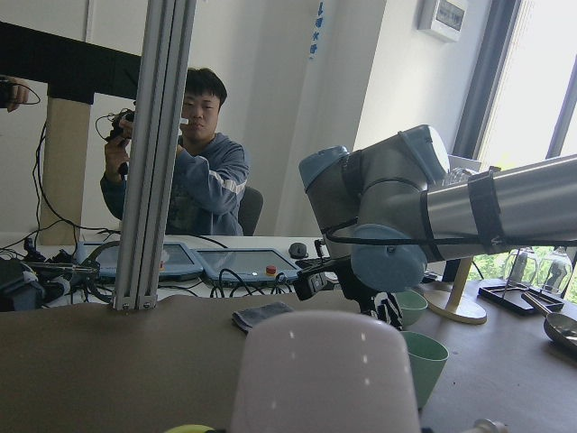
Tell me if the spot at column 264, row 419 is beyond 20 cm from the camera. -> No.
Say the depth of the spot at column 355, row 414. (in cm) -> 9.6 cm.
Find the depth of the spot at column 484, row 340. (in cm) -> 84.6 cm.
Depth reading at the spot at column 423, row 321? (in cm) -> 87.9 cm.
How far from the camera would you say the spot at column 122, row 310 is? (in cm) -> 67.4 cm.
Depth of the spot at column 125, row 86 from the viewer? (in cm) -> 114.7 cm.
